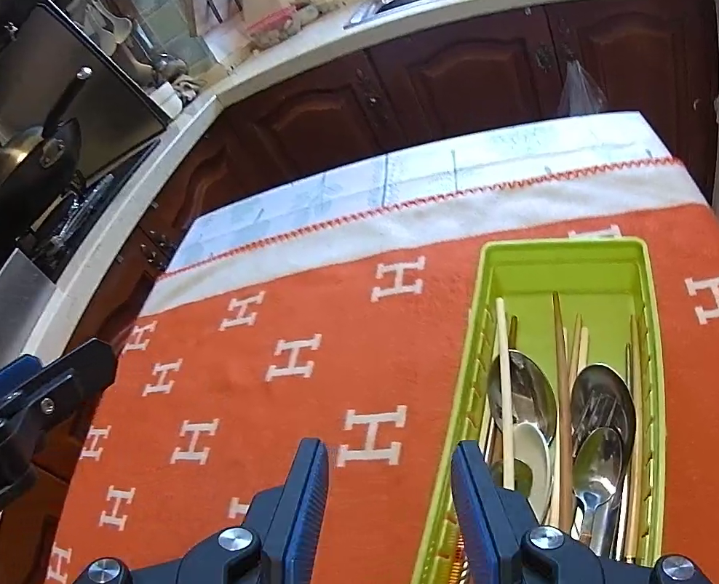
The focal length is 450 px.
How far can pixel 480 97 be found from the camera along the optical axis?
0.87 metres

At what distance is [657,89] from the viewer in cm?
74.7

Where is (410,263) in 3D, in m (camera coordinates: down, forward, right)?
(-0.026, 0.405, 0.046)

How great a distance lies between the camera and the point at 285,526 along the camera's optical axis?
8.1 cm

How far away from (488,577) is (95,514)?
449 millimetres

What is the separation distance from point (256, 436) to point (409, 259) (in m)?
0.21

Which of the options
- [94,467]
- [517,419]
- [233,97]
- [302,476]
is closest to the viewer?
[302,476]

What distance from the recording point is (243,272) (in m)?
0.52

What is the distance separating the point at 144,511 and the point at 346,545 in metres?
0.21

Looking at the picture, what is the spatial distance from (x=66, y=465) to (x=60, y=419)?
0.48 m

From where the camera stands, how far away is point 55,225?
2.492ft

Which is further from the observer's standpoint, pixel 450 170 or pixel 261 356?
pixel 450 170

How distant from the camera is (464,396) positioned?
0.813 feet

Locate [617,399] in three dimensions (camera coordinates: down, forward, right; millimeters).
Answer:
(57, 213, 143)

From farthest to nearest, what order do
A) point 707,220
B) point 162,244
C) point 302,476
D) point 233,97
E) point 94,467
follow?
point 233,97 > point 162,244 > point 94,467 > point 707,220 > point 302,476

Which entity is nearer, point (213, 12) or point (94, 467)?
point (94, 467)

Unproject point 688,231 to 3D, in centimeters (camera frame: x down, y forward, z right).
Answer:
(-6.0, 30.2, 27.5)

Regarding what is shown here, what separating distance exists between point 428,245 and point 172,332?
0.31m

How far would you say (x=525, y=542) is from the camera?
7.0 cm

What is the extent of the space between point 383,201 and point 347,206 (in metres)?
0.05

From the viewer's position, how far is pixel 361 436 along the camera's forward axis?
305 millimetres

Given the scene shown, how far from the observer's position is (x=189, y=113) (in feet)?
2.96

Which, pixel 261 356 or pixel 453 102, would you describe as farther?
pixel 453 102
